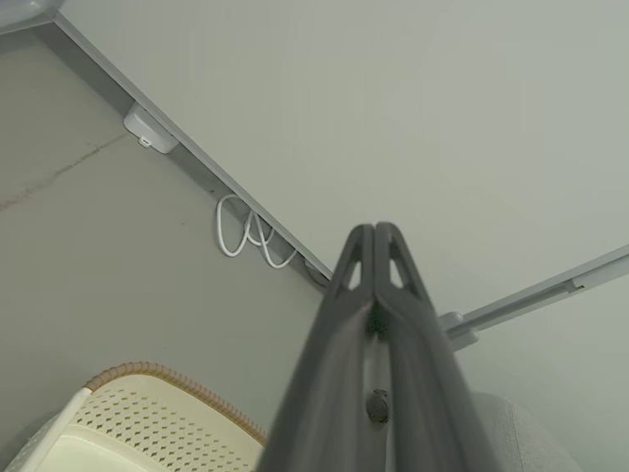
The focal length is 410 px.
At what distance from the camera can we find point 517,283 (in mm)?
816

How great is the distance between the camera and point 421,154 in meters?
0.683

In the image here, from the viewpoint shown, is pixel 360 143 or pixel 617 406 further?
pixel 617 406

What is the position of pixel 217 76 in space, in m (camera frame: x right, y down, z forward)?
(-0.155, -0.261, 0.674)

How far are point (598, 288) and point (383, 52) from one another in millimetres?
669

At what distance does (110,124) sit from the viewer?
0.745m

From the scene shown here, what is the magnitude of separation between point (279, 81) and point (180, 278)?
1.179 ft

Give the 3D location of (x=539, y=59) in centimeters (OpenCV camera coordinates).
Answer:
(33.9, -26.9, 54.5)

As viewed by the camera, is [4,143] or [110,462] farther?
[4,143]

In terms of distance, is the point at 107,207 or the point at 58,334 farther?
the point at 107,207

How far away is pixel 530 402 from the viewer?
1.053 m

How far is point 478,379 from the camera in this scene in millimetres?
1037

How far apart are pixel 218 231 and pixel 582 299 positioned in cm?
78.0

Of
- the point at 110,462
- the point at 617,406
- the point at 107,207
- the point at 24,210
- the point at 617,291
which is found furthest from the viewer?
the point at 617,406

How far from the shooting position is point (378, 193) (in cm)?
74.9

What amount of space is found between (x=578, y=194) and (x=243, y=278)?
64.7 centimetres

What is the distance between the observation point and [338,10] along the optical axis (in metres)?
0.572

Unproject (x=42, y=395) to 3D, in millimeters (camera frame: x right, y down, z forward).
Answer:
(-299, 176, 506)

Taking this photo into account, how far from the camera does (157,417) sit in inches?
19.37

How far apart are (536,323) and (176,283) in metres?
0.762

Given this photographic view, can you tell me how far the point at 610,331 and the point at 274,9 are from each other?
96.7 centimetres

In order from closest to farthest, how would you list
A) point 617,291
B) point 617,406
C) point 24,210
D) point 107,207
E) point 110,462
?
point 110,462, point 24,210, point 107,207, point 617,291, point 617,406

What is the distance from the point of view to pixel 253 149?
744 mm
